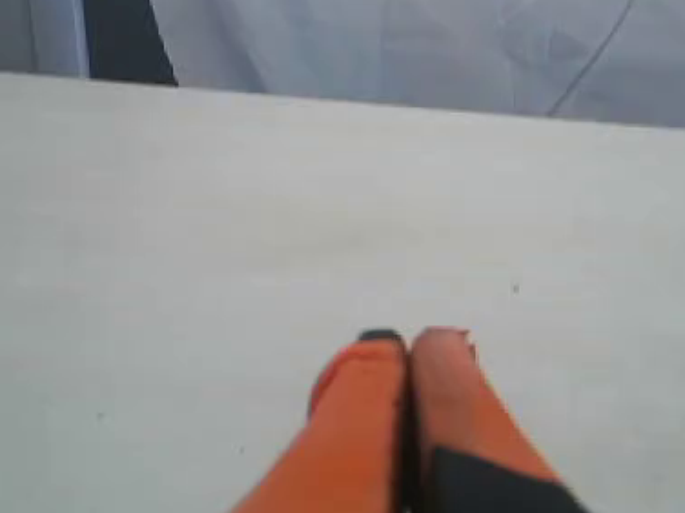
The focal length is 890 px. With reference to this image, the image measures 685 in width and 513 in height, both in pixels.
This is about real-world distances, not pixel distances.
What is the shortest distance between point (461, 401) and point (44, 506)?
305mm

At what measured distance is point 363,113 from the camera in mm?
672

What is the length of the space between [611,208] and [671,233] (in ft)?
0.138

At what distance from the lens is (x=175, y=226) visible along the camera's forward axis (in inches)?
20.93

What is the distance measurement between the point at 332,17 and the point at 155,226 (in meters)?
0.330

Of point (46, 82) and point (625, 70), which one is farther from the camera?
point (625, 70)

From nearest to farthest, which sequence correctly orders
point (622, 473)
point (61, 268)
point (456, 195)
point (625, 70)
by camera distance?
point (622, 473), point (61, 268), point (456, 195), point (625, 70)

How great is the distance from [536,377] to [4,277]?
0.905ft

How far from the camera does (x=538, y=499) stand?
79mm

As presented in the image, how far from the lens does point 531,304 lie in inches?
18.88

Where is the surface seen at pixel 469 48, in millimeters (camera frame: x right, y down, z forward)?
(113, -186, 783)

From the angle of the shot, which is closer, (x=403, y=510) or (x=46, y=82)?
(x=403, y=510)

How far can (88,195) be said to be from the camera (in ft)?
1.827

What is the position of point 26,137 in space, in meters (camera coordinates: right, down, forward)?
(-0.212, -0.081, 0.618)

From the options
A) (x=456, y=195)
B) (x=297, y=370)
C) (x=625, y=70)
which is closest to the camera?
(x=297, y=370)

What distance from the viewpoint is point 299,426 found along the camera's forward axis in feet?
1.314

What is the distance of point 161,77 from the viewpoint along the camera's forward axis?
87.2 cm

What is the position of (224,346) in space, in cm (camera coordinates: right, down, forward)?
(-5.6, 4.2, 44.3)

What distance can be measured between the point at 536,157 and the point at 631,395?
0.244 metres

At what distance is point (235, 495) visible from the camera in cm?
36.9

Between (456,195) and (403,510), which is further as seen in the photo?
(456,195)

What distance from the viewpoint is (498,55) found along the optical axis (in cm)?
78.5

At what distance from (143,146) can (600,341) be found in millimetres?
330
